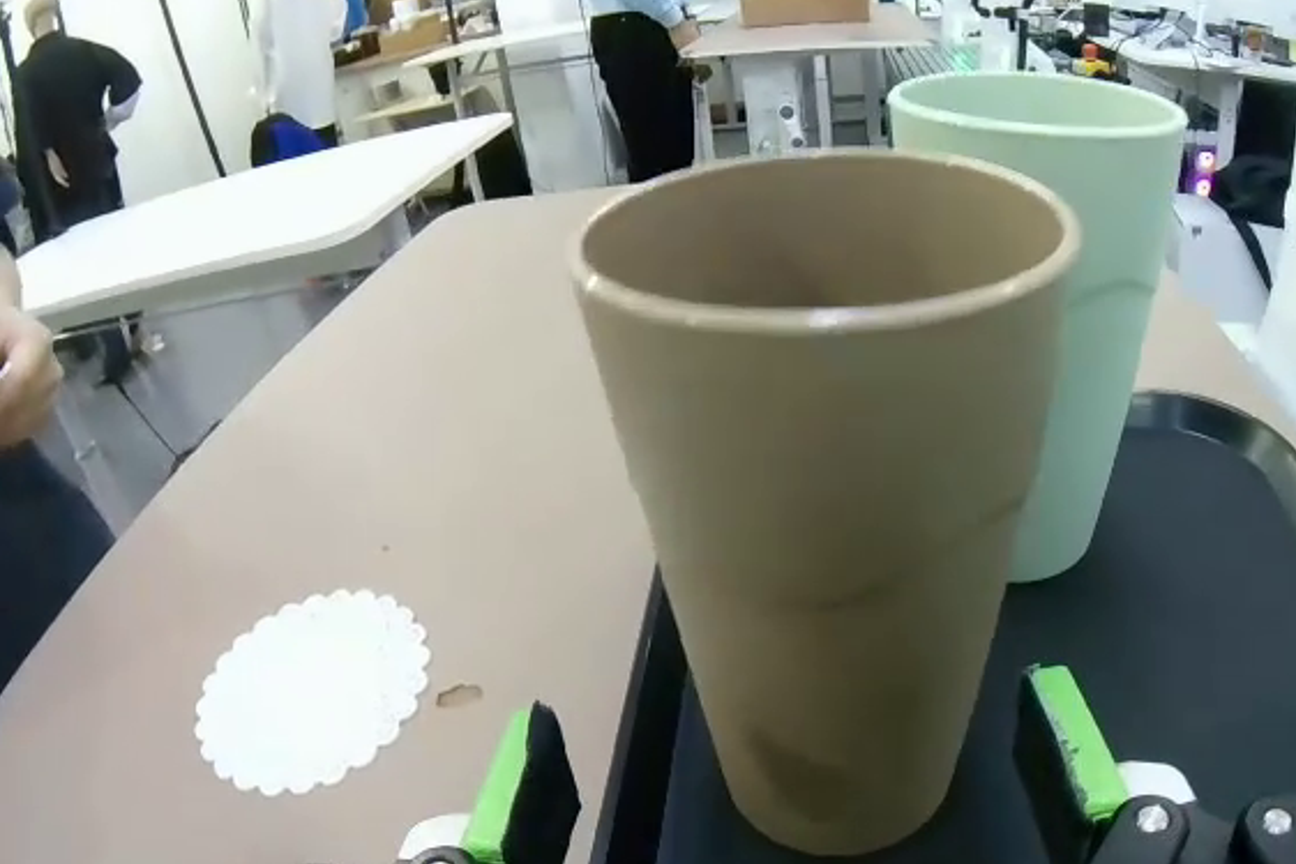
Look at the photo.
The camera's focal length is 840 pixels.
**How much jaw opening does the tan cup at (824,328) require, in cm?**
That'd be about 6.9 centimetres.

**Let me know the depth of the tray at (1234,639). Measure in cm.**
Approximately 24.4 centimetres.

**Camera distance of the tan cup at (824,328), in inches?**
Somewhere near 4.0 inches.

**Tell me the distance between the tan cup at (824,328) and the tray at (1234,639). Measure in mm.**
~227 millimetres

